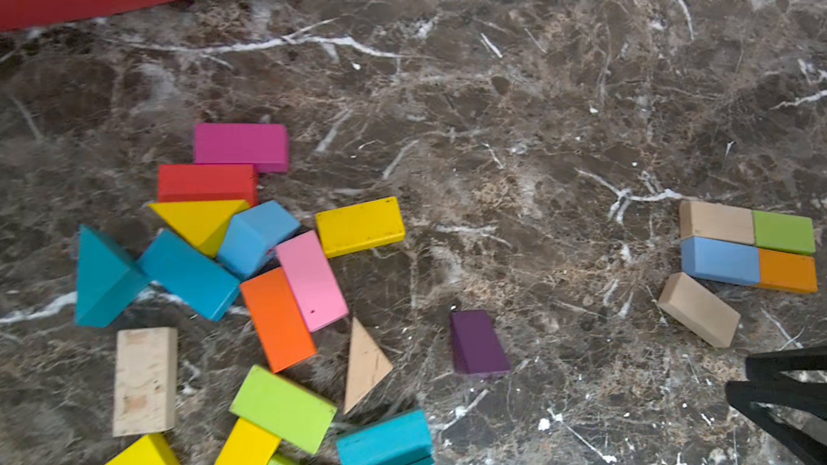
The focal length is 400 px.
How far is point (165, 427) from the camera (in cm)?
24.2
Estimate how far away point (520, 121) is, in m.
0.335
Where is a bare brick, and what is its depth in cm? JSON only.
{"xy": [698, 309], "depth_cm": 31.5}
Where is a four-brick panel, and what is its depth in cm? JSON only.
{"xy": [747, 247], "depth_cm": 33.0}
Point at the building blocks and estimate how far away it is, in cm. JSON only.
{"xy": [258, 315], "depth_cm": 26.1}
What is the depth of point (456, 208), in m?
0.312
